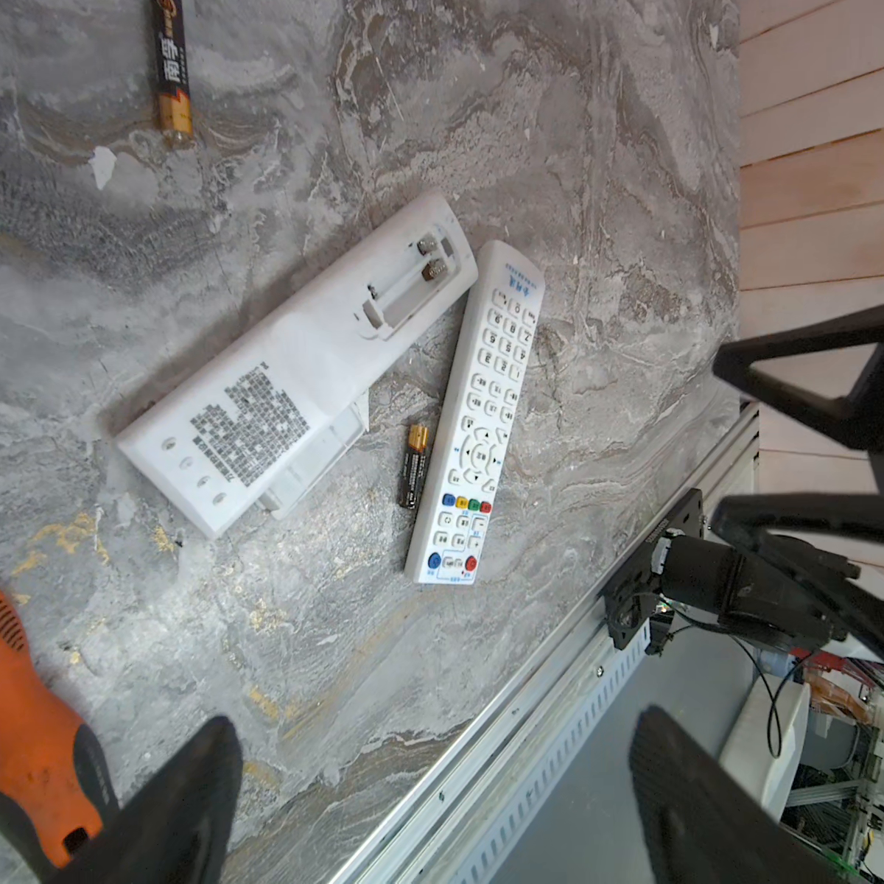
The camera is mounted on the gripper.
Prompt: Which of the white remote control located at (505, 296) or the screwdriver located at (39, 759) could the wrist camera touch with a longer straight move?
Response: the white remote control

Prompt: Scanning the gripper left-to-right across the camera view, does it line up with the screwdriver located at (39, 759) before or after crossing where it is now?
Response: before

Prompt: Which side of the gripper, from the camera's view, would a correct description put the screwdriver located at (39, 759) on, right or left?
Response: left

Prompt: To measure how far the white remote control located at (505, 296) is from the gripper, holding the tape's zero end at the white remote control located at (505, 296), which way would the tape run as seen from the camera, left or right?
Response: left

